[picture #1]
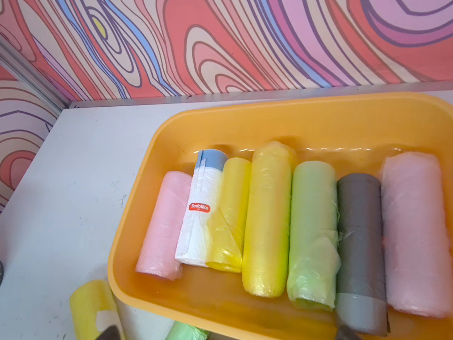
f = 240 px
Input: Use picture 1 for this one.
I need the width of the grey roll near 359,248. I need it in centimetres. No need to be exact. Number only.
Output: 4
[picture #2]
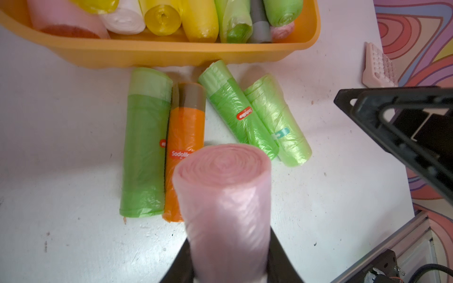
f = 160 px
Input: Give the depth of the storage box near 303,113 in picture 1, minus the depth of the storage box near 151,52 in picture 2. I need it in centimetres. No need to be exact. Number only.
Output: 15
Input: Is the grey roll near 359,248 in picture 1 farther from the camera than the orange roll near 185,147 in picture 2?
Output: yes
